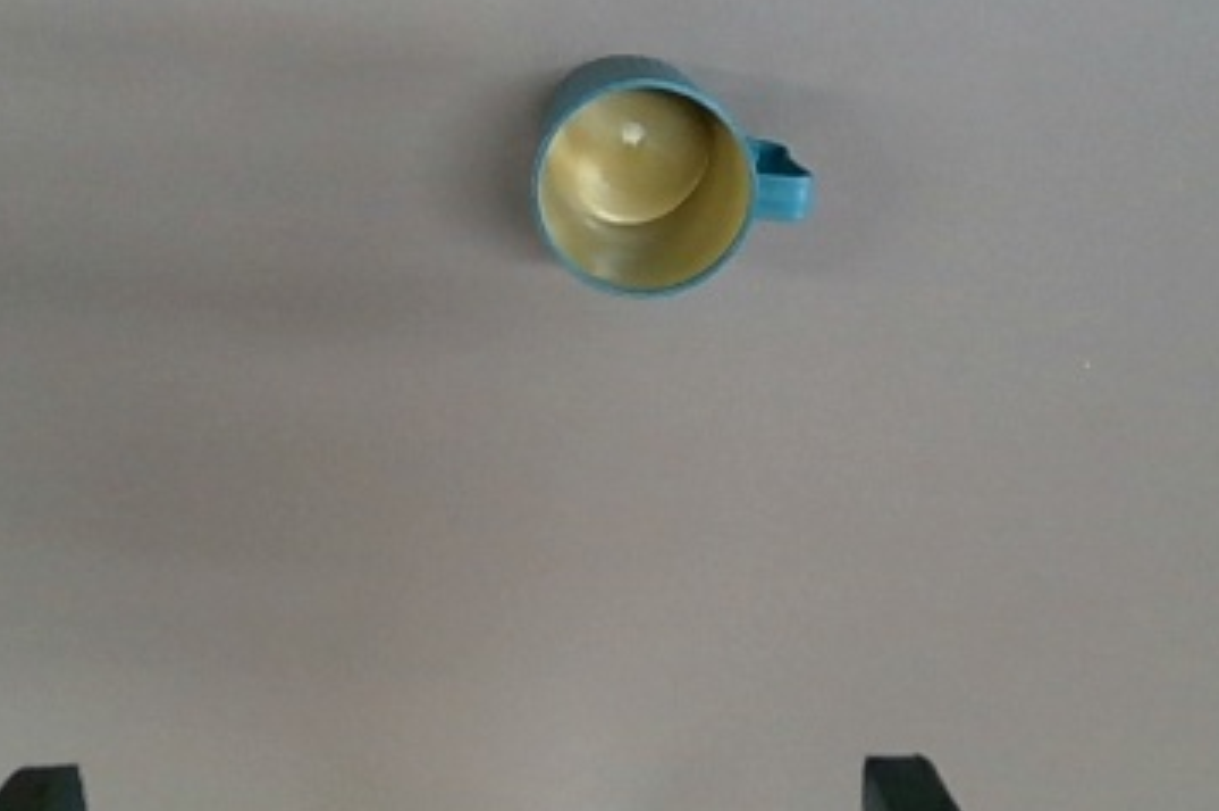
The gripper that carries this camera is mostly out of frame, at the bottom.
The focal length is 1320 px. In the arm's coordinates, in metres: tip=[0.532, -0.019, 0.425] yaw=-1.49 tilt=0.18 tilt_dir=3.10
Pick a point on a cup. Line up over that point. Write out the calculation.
Cup: at (648, 182)
Going straight down, the gripper lands at: (545, 194)
Error right in the picture ≈ 0.042 m
Error up in the picture ≈ -0.008 m
Picture right, in the arm's axes = (cos(yaw), sin(yaw)) = (cos(-1.49), sin(-1.49)) = (0.081, -0.997)
Picture up, in the arm's axes = (-sin(yaw), cos(yaw)) = (0.997, 0.081)
Move = error right × picture right + error up × picture up = 0.042 × (0.081, -0.997) + (-0.008) × (0.997, 0.081) = (-0.005, -0.043) m
Goal = tip + move = (0.532, -0.019) + (-0.005, -0.043) = (0.527, -0.062) m
Distance to move = √((-0.005)² + (-0.043)²) = 0.043 m
Already lined up (within 0.02 m)? 0.043 ≥ 0.02, so no
